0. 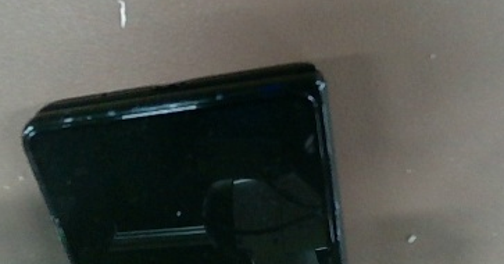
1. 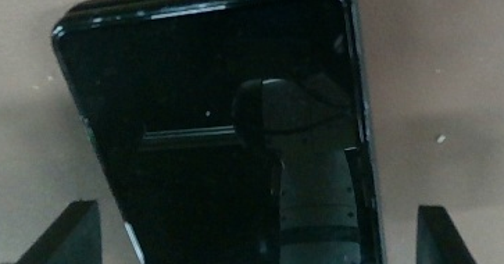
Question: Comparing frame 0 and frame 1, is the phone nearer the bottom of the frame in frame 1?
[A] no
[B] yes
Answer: A

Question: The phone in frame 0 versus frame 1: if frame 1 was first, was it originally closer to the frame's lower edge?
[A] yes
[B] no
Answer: B

